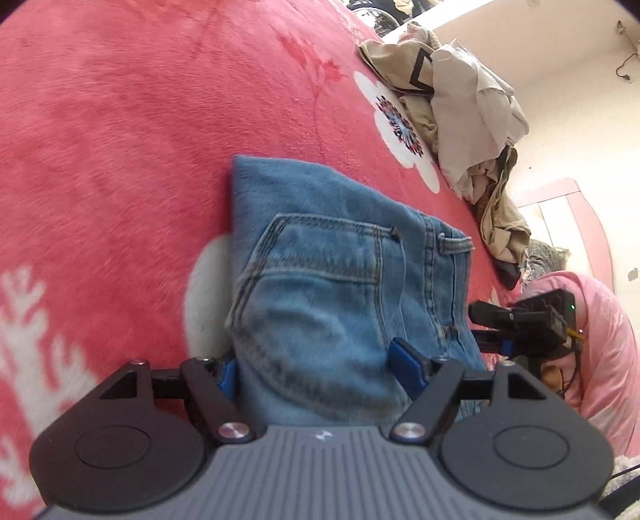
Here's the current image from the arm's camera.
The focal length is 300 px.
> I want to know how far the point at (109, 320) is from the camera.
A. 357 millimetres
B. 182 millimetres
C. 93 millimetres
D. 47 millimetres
C
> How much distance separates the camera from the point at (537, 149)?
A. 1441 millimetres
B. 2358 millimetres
A
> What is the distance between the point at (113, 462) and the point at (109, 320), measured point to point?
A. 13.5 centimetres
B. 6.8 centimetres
B
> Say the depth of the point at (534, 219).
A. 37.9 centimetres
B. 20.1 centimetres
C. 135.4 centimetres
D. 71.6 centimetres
C
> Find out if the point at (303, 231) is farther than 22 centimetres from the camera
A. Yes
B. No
B
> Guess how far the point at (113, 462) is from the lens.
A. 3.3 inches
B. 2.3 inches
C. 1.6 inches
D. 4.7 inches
C
